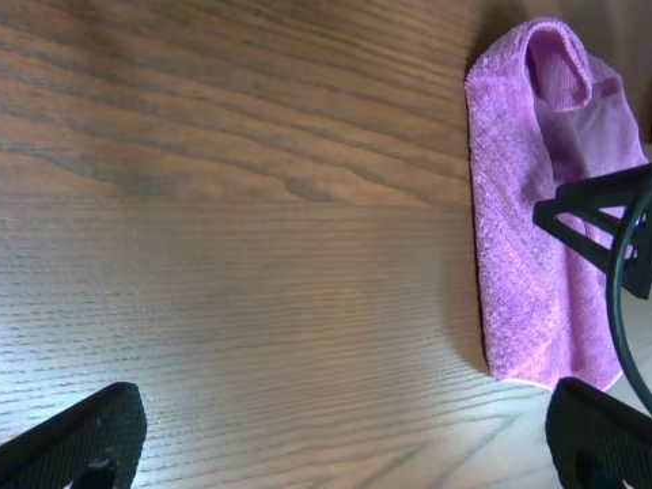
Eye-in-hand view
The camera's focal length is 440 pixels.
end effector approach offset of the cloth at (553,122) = 26.1 cm
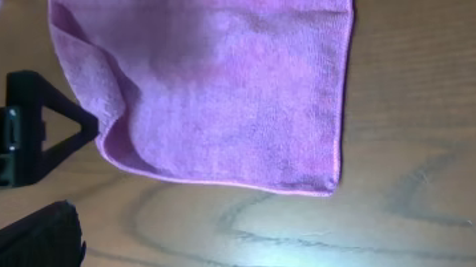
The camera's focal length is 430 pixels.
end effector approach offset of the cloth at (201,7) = 29.6 cm
